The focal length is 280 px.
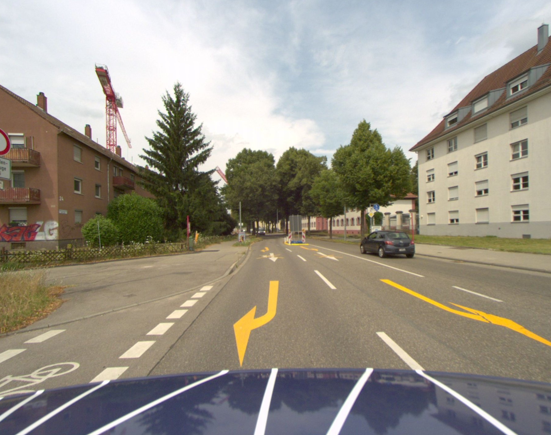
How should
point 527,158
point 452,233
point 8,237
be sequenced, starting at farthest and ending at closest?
1. point 452,233
2. point 527,158
3. point 8,237

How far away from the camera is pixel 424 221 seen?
36398 mm

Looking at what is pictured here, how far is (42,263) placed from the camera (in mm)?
12535

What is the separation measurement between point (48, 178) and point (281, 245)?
19.3 meters

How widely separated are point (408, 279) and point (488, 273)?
13.6 ft

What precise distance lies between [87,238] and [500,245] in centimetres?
2879

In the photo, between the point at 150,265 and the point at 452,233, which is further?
the point at 452,233

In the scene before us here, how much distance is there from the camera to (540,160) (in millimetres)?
22306

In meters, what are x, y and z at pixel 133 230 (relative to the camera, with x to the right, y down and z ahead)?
(-12.68, 1.18, 24.99)

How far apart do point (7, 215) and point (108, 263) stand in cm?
1373

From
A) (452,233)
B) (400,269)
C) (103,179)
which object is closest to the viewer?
(400,269)

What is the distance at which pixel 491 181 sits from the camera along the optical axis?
26581mm

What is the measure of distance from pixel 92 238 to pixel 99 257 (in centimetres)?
776

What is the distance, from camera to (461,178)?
30208mm

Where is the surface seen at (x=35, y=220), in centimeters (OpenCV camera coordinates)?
(-1797, 23, 2099)

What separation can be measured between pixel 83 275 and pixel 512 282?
1437cm

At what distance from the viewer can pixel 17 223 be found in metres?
20.9

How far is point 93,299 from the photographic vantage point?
6.75 m

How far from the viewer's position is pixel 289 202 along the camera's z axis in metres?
55.5

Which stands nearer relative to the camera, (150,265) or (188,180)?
(150,265)

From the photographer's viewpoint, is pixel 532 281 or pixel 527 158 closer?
pixel 532 281

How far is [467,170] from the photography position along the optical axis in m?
29.5

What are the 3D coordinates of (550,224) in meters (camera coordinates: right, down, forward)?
(21.03, 0.58, 21.40)
